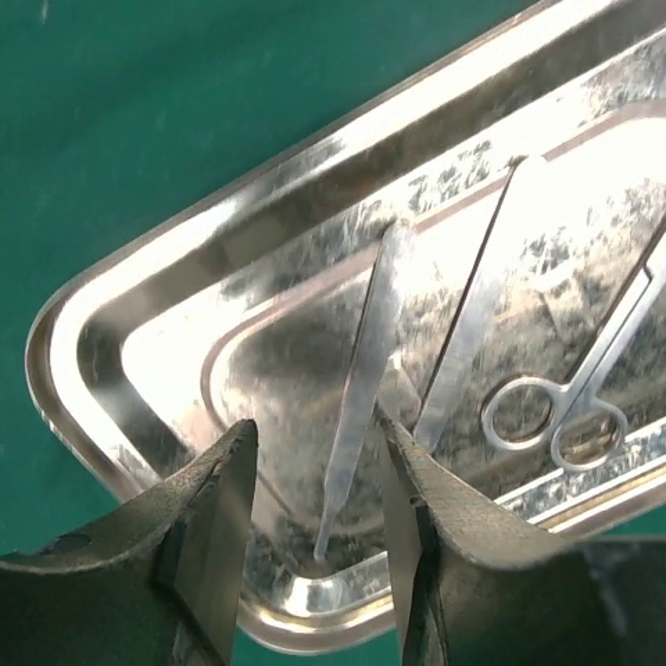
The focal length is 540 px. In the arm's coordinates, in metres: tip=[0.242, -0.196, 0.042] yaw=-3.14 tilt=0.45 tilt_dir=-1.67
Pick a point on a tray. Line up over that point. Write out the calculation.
Tray: pixel (77, 416)
Going straight down, the gripper lands at: (318, 383)
Error right in the picture ≈ -0.076 m
Error up in the picture ≈ -0.010 m
Picture right, in the arm's axes = (cos(yaw), sin(yaw)) = (cos(-3.14), sin(-3.14)) = (-1.000, -0.002)
Picture up, in the arm's axes = (-sin(yaw), cos(yaw)) = (0.002, -1.000)
Move = error right · picture right + error up · picture up = -0.076 · (-1.000, -0.002) + (-0.010) · (0.002, -1.000) = (0.076, 0.010) m
Target = tip + move = (0.242, -0.196) + (0.076, 0.010) = (0.318, -0.186) m
Distance to move = √(0.076² + 0.010²) = 0.077 m
Lined up already (within 0.02 m)? 0.077 ≥ 0.02, so no
